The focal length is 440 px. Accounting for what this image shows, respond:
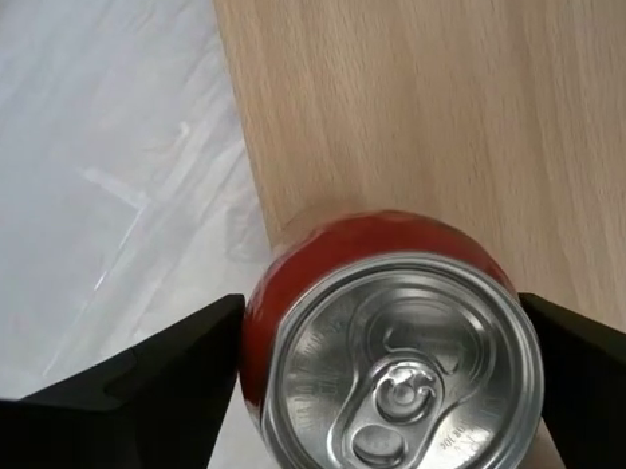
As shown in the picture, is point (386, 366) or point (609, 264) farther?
point (609, 264)

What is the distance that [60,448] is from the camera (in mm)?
48

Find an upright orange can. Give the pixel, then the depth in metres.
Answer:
(390, 366), 0.079 metres

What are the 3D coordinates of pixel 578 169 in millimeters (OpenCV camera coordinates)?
(128, -31, 202)

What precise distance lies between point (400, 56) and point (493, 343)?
153 millimetres

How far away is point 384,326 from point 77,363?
0.228m

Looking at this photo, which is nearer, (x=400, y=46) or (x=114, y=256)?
(x=400, y=46)

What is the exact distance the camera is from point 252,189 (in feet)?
0.783

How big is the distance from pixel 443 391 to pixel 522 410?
0.052ft

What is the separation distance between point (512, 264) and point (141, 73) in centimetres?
21.3

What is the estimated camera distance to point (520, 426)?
0.263 feet

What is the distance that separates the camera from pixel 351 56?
193 mm

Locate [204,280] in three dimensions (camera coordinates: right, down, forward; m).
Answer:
(-0.060, 0.026, 0.244)

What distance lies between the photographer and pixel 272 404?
3.20 inches

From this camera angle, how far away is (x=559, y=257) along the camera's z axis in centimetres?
20.5

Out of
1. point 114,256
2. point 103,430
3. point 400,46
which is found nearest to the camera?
point 103,430

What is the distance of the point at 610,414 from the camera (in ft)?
0.228

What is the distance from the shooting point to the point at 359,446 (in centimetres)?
8.2
